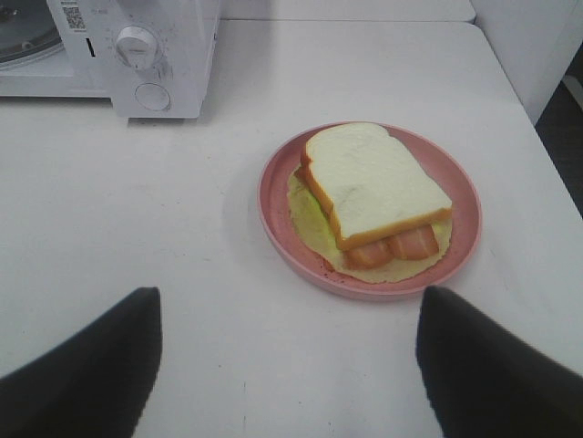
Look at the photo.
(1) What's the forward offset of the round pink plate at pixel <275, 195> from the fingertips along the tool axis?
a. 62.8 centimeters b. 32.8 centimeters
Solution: b. 32.8 centimeters
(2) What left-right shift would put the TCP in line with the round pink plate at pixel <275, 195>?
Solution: left 0.9 centimeters
